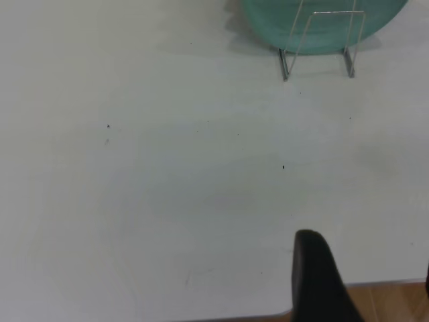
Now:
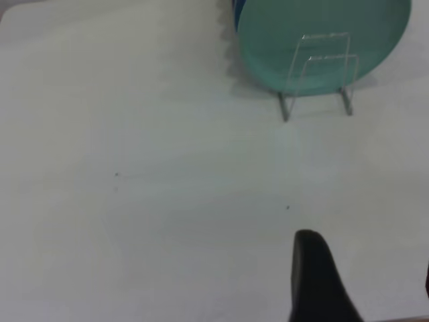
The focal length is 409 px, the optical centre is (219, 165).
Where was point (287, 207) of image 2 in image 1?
[282, 168]
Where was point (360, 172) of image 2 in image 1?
[357, 136]
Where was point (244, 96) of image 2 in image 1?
[244, 53]
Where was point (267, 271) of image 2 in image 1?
[258, 230]
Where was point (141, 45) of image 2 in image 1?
out of view
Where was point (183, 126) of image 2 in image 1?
[178, 80]
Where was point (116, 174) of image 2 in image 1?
[106, 126]
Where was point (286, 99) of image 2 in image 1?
[287, 58]
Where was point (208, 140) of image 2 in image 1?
[203, 96]
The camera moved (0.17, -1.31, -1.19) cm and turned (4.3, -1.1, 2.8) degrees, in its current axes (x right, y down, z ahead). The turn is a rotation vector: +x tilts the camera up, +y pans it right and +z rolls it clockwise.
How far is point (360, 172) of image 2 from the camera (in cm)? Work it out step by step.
Match in image 1: (357, 136)
Lens distortion: small
With the camera's turn undone = (357, 136) rotated by (-4.3, 1.1, -2.8) degrees = (365, 160)
Parallax in y = 160 - 172 = -12 px
Pixels from centre = 160 - 165 = -5 px
Depth = (focal length * move down - pixels from centre * move ahead) / parallax = (409 * (-1.31) - (-5) * (-1.19)) / (-12) = (-535.79 - 5.95) / (-12) = -541.74 / (-12) = 45.1 cm
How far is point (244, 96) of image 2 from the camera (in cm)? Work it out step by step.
Match in image 1: (244, 53)
Lens distortion: small
With the camera's turn undone = (244, 53) rotated by (-4.3, 1.1, -2.8) degrees = (247, 84)
Parallax in y = 84 - 96 = -12 px
Pixels from centre = 84 - 165 = -81 px
Depth = (focal length * move down - pixels from centre * move ahead) / parallax = (409 * (-1.31) - (-81) * (-1.19)) / (-12) = (-535.79 - 96.39) / (-12) = -632.18 / (-12) = 52.7 cm
